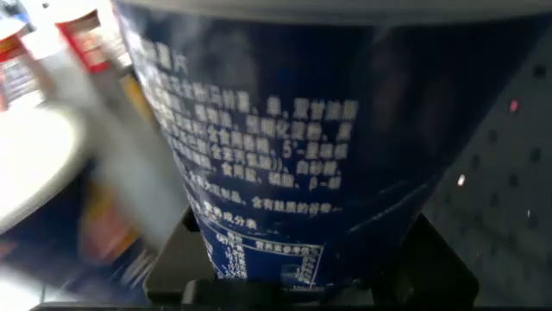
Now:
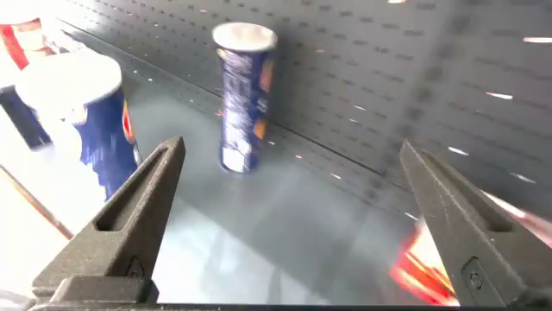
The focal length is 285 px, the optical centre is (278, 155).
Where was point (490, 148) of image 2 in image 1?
out of view
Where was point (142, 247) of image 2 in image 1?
on the gripper
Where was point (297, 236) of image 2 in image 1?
out of view
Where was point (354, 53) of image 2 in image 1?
out of view
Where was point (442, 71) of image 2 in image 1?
out of view
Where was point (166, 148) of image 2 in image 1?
moved
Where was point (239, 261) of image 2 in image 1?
out of view
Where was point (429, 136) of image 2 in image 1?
out of view
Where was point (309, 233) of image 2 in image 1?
out of view
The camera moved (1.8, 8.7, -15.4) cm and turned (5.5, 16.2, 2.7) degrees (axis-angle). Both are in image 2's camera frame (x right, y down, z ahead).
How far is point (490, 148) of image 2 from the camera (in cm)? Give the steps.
Match in image 1: out of view, so can't triangulate
Depth ≈ 27.8 cm
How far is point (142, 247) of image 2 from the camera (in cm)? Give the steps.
Match in image 1: it moves with the camera, so can't triangulate
Depth ≈ 8.2 cm
